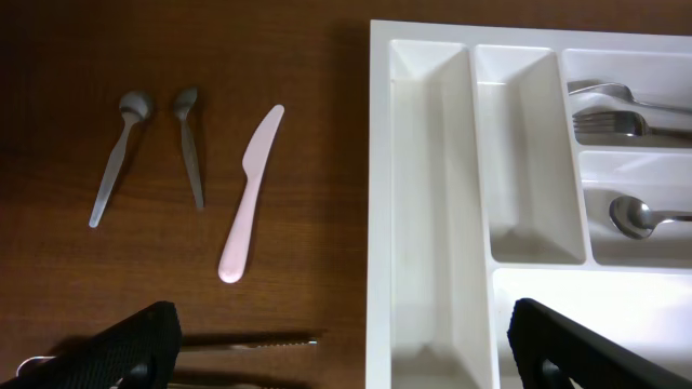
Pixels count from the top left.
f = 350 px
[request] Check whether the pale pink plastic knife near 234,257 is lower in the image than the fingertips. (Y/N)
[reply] N
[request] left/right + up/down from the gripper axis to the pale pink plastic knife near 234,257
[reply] left: 0.097 m, down: 0.110 m
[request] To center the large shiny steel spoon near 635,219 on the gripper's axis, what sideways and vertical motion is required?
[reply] right: 0.270 m, down: 0.091 m
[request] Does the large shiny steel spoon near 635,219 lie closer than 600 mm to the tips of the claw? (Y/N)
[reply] Y
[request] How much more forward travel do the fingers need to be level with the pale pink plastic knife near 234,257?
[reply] 0.178 m
